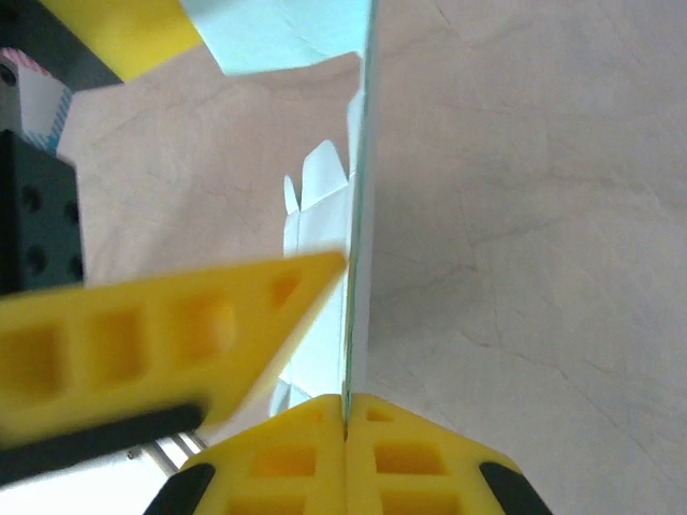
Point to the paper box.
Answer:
(282,30)

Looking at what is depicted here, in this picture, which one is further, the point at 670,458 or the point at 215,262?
the point at 215,262

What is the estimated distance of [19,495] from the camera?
62.0 centimetres

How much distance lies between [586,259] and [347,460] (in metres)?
0.256

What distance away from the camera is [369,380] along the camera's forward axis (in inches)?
13.28

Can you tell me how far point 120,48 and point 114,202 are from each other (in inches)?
18.99

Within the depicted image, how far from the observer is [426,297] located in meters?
0.318

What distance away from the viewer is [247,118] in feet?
1.395

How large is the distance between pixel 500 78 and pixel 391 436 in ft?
0.976

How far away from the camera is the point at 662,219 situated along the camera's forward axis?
0.247 m

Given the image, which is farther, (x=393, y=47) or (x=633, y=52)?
(x=393, y=47)

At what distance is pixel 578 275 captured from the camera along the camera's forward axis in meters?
0.267

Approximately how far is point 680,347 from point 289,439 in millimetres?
264

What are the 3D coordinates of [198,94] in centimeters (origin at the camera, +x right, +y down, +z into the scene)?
(-15.6, -18.3, 46.7)

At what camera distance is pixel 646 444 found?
24.4 centimetres

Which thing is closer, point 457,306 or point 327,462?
point 327,462

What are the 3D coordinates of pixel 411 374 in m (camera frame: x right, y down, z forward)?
(0.056, 0.088, 0.320)

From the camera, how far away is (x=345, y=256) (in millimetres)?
84
